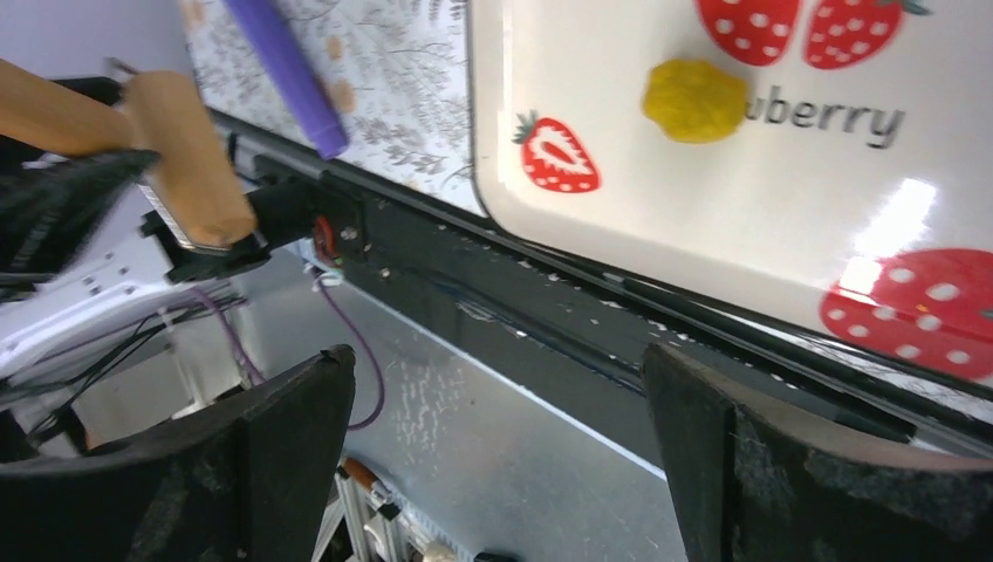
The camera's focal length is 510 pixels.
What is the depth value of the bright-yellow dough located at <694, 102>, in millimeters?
231 millimeters
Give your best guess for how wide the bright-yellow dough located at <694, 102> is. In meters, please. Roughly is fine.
0.05 meters
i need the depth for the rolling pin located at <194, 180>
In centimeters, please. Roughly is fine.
26 centimeters
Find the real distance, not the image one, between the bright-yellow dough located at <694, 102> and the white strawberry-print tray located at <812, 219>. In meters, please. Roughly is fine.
0.08 meters
